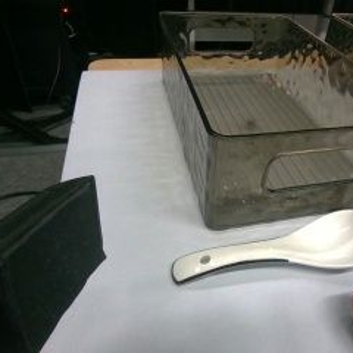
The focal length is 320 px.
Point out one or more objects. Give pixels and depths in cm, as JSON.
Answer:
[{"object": "white ceramic spoon", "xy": [297, 246], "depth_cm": 19.1}]

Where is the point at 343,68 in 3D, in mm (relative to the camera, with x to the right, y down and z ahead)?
(153, -100, 274)

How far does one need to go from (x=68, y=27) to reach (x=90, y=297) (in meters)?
1.829

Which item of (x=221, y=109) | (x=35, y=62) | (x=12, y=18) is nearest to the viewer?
(x=221, y=109)

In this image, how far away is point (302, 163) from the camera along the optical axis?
270 millimetres

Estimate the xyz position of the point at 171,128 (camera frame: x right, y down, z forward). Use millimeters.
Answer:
(-4, -47, 321)

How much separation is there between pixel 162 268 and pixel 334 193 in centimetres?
12.7

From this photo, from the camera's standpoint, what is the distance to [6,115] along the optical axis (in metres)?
1.292

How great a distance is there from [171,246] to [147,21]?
1544 mm

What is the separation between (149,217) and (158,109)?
15.7cm

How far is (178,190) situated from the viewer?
0.827ft

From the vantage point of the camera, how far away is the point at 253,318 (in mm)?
169

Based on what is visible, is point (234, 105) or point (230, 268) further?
point (234, 105)

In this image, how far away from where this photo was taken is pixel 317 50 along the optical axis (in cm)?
31.4

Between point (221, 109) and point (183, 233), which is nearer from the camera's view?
point (183, 233)

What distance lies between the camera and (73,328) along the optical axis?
0.171 meters

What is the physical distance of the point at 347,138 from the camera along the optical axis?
0.179 m

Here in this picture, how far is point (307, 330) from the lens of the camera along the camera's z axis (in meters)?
0.162
